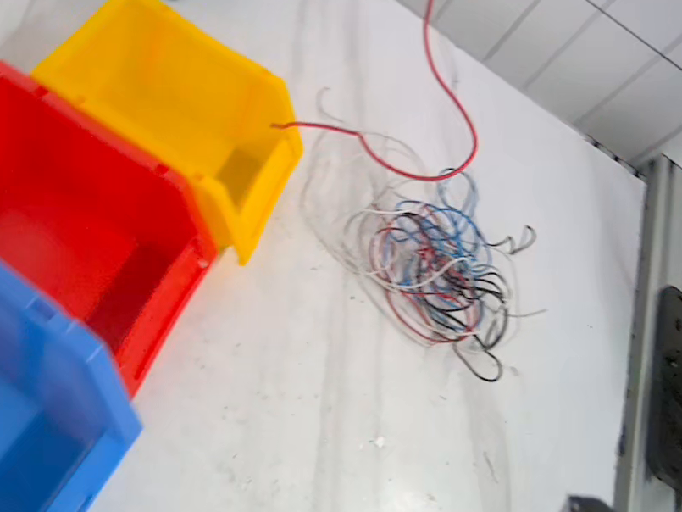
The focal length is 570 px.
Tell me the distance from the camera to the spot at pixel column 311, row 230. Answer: 18.6 inches.
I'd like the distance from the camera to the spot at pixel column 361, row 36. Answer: 24.2 inches.
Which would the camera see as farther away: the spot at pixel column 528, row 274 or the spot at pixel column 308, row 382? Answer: The spot at pixel column 528, row 274.
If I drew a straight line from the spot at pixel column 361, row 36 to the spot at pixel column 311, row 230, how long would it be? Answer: 9.9 inches.
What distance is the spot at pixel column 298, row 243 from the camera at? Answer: 18.1 inches.
